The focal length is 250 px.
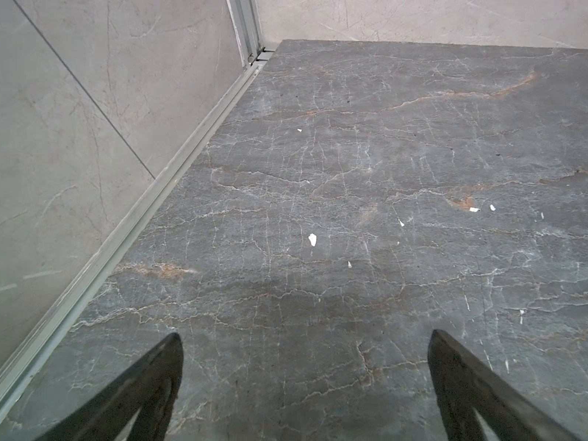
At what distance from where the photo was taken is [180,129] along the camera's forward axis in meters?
0.352

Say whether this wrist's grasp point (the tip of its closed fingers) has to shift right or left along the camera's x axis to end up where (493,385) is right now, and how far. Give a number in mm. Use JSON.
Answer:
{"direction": "right", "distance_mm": 55}

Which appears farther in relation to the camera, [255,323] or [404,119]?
[404,119]

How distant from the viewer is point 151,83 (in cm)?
29.7

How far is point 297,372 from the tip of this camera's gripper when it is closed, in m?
0.067

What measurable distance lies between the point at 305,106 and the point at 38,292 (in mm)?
317

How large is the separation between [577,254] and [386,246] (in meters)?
0.127

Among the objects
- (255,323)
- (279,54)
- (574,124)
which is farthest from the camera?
(279,54)

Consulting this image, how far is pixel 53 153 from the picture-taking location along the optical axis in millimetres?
227

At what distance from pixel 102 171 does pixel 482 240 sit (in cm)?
35.8

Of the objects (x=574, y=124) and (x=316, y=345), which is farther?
(x=574, y=124)

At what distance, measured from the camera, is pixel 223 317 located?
17.5 cm

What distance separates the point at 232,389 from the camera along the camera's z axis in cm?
15.2

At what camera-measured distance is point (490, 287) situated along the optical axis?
0.158m

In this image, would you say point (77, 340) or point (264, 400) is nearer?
point (264, 400)

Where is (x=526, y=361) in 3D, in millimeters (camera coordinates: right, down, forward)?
(131, 74, 136)

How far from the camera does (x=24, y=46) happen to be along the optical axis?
0.195 m

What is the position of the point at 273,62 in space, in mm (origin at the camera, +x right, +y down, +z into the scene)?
(-29, -221, 361)

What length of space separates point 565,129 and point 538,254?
0.476 ft

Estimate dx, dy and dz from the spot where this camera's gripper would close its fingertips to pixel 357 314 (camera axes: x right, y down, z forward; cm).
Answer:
(3.8, 1.1, 6.6)

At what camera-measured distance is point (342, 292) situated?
0.562 ft

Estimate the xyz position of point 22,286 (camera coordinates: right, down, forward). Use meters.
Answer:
(-0.236, 0.053, 0.231)

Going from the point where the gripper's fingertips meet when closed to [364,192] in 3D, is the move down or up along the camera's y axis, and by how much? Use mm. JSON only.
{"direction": "up", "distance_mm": 70}

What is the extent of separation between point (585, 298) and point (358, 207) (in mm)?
151

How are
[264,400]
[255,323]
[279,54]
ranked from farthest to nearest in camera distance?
[279,54], [255,323], [264,400]

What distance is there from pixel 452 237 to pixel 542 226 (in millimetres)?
66

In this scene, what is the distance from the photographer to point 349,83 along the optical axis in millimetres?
304
